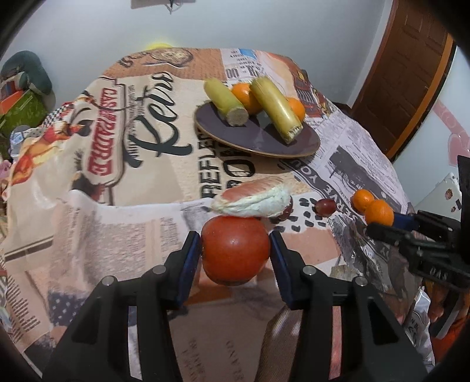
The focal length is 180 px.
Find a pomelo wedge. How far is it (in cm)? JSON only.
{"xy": [252, 198], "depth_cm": 11.3}
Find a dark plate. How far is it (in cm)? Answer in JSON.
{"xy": [264, 141], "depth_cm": 24.4}
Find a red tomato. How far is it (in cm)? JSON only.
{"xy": [235, 250], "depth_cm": 9.6}
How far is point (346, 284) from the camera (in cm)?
6.3
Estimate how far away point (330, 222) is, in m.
0.184
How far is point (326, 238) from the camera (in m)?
0.170
